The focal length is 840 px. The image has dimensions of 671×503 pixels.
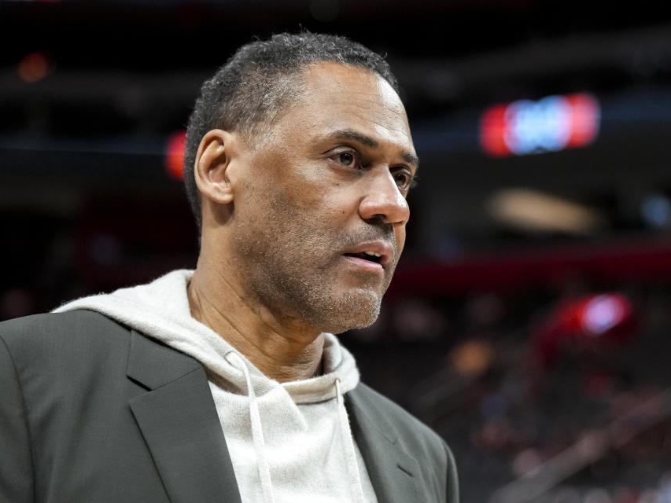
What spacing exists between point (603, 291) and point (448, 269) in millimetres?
2861

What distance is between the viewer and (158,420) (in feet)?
4.30

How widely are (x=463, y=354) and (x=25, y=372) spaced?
12199mm

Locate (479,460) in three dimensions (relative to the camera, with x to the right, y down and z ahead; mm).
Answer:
(1750, 2539, 10240)

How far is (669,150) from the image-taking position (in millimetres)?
14647

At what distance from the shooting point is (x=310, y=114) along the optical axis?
1523 millimetres

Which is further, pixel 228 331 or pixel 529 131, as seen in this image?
pixel 529 131

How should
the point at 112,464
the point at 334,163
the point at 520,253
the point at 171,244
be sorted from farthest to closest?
the point at 171,244, the point at 520,253, the point at 334,163, the point at 112,464

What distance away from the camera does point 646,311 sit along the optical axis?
1294 centimetres

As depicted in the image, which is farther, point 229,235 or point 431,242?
point 431,242

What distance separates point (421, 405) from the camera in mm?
12101

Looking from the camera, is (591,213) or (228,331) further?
(591,213)

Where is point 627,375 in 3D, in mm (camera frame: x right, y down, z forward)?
(3792, 1610, 10967)

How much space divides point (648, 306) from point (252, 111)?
40.9 ft

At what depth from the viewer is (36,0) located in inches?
653

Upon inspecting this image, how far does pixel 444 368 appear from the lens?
13.5 metres

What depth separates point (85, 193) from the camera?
17.1 meters

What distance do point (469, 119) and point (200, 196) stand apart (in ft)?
46.2

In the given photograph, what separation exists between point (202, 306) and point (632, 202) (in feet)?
50.0

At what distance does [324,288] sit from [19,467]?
566 millimetres

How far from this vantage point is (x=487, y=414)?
37.1 ft

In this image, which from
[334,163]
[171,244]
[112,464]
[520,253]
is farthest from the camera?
[171,244]

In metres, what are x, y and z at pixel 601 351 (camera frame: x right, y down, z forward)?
(3.39, 1.28, 10.77)
